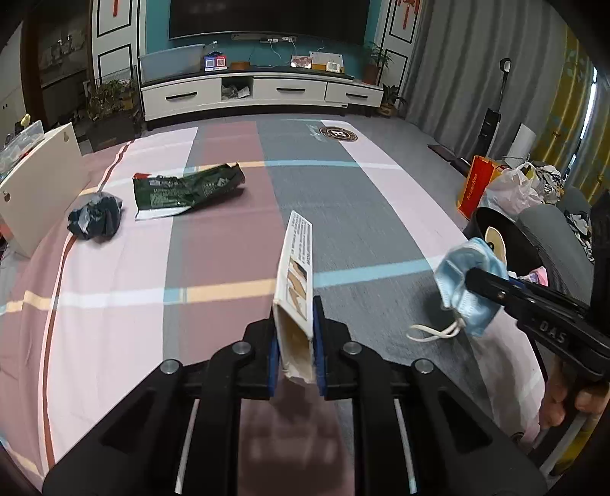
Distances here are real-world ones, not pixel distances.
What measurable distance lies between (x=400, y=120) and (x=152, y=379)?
2.816m

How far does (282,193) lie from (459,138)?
2.315 metres

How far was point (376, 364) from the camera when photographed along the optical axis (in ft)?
0.205

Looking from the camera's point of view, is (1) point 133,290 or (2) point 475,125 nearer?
(1) point 133,290

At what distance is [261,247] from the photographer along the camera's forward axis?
0.228m

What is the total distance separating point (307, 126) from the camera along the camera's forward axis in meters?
0.458

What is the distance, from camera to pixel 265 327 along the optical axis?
0.085 metres

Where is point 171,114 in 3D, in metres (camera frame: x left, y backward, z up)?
(0.910, -1.347, 0.958)

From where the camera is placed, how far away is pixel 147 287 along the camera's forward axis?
18.2cm

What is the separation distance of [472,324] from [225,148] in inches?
15.96

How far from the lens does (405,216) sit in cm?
29.0

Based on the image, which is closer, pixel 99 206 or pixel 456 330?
pixel 456 330

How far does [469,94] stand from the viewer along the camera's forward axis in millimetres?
1344

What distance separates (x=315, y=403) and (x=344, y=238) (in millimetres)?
168

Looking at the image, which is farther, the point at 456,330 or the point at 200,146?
the point at 200,146

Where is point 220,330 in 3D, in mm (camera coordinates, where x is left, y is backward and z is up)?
(59, -169, -66)

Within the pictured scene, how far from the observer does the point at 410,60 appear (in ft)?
5.661
